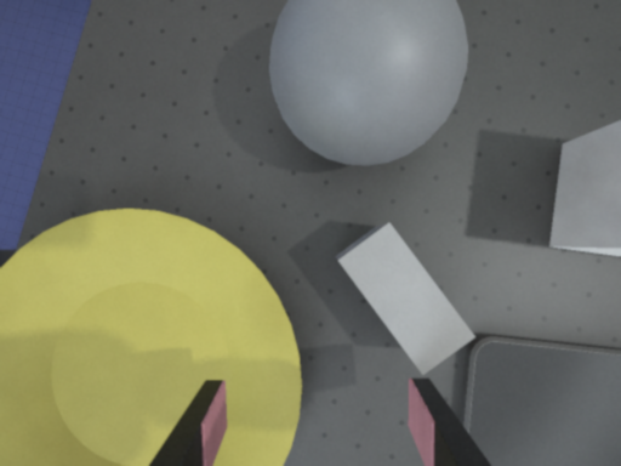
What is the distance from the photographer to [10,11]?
117.1 centimetres

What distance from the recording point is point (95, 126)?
179mm

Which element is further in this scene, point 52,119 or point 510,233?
point 52,119

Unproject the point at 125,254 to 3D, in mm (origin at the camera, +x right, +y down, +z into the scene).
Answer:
(-84, 10, 166)

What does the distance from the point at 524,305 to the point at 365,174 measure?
0.095m

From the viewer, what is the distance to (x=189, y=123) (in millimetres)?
177

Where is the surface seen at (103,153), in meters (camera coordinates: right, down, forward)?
(-0.101, -0.039, 0.179)

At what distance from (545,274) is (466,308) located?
3.9 cm

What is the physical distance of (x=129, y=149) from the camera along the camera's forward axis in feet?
0.584

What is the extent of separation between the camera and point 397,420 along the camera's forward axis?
0.559 ft

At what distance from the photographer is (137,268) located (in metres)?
0.169

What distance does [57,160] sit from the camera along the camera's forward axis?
0.588ft

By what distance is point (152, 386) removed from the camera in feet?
0.561

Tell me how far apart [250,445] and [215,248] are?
0.289ft

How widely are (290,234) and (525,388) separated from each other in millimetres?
125

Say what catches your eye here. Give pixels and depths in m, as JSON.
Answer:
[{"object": "block", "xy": [405, 296], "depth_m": 0.137}, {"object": "ball", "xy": [368, 74], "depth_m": 0.106}, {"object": "plate", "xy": [140, 344], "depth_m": 0.172}]

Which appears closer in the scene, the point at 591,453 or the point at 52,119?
the point at 591,453
